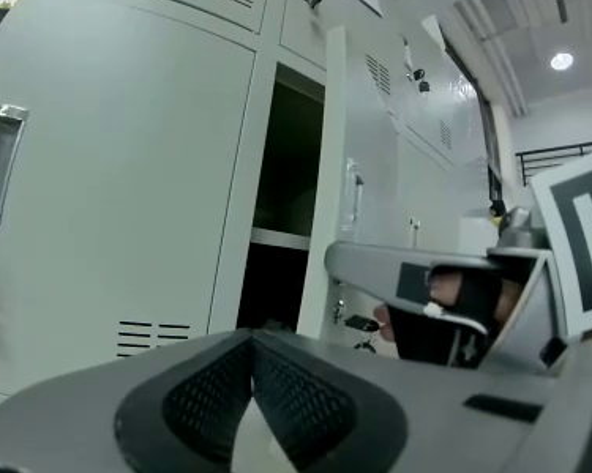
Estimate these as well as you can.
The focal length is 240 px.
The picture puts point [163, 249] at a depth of 0.194 m.
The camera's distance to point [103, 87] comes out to 0.147 m.
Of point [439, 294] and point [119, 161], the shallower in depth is point [439, 294].
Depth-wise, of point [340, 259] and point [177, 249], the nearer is point [340, 259].
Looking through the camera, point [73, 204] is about 0.144 m away.
